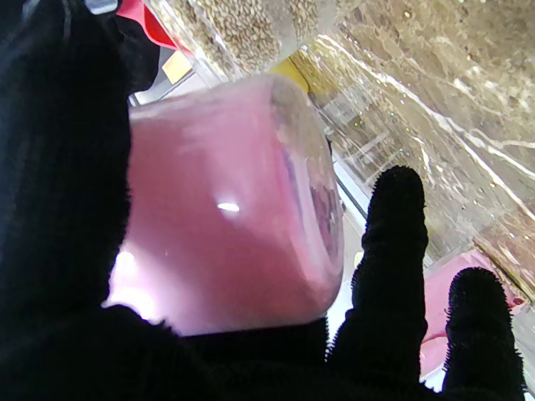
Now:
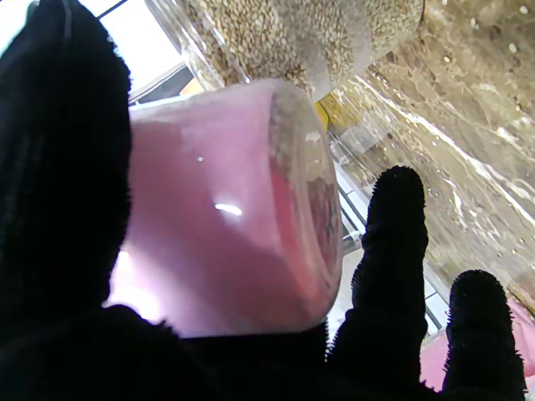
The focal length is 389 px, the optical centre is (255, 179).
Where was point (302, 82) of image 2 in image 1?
[268, 36]
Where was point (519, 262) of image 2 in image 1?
[480, 212]
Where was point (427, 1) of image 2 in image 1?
out of view
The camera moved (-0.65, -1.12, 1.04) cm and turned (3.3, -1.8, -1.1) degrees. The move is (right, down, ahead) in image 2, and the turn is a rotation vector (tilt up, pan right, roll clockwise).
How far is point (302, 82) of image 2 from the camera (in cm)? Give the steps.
Same point in image 1: (268, 36)
Lens distortion: small
With the camera's turn undone = (268, 36) rotated by (-3.3, 1.8, 1.1) degrees = (282, 61)
Disparity in y = 61 - 82 = -21 px
Pixels from centre = 61 - 179 = -118 px
Depth = (focal length * move down - pixels from centre * move ahead) / disparity = (389 * (-1.12) - (-118) * 1.04) / (-21) = (-435.68 - (-122.72)) / (-21) = -312.96 / (-21) = 14.9 cm
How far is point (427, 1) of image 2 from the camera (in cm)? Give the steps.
Same point in image 1: out of view, so can't triangulate
Depth ~ 14.7 cm
